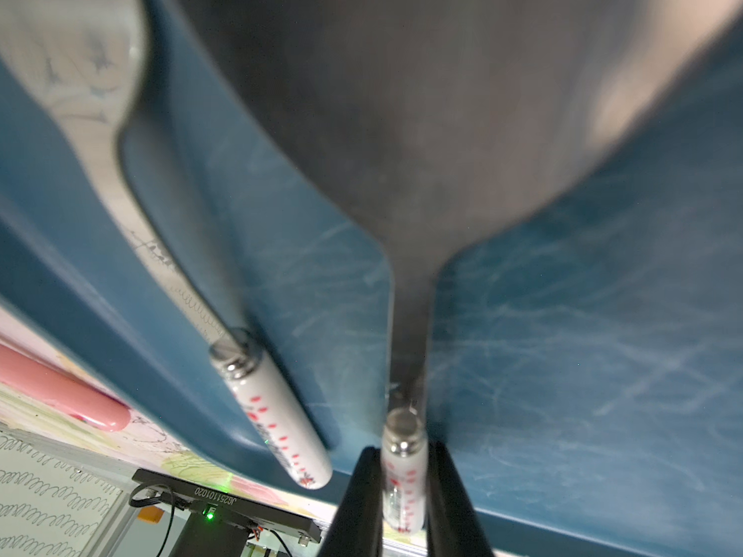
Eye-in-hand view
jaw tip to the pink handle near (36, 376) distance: 0.171 meters
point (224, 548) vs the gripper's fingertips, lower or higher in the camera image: lower
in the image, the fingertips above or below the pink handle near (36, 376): below
